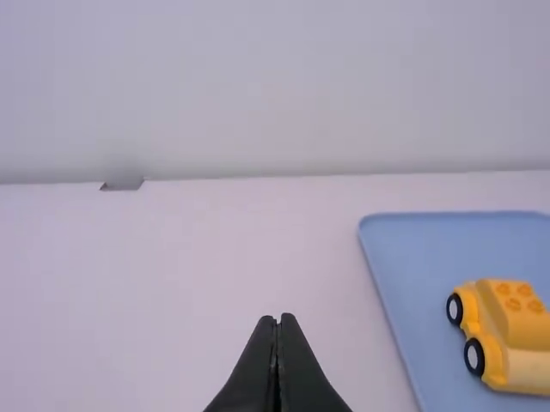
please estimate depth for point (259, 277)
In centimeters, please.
37.2 centimeters.

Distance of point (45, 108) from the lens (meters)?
0.529 meters.

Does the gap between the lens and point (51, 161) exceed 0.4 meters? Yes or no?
Yes.

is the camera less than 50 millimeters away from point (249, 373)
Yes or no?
No.

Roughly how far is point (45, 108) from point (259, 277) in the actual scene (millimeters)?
449 millimeters.

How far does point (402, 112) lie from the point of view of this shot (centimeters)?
54.1 centimeters.

